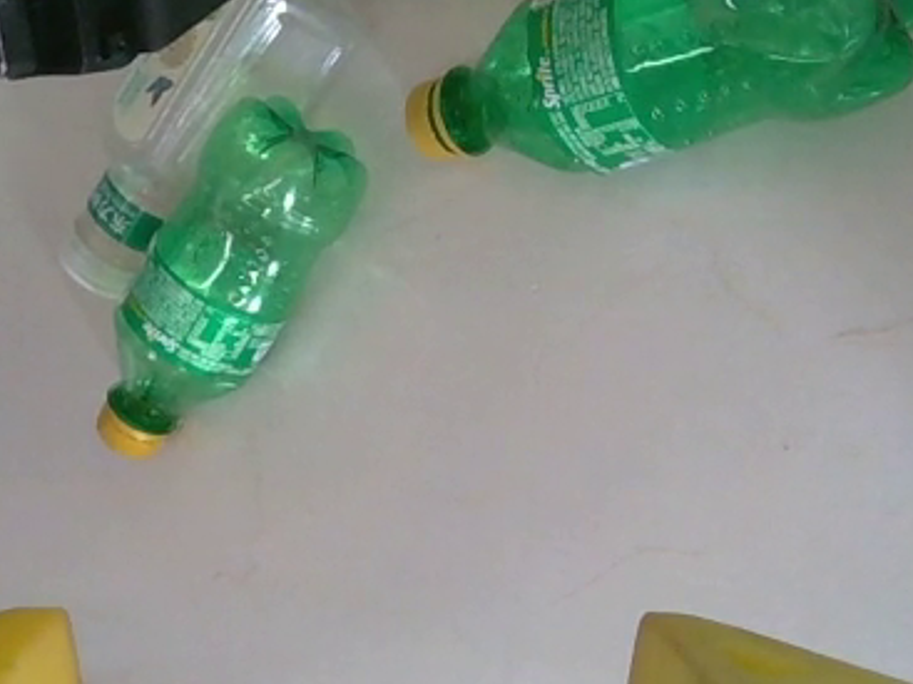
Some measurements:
which way does the large green bottle @ 774,18 need to move to get to the small green bottle @ 277,192? left or right?
a. right
b. left
Answer:
b
If the small green bottle @ 277,192 is your reference, is the large green bottle @ 774,18 up or down in this image?
a. down
b. up
Answer:
b
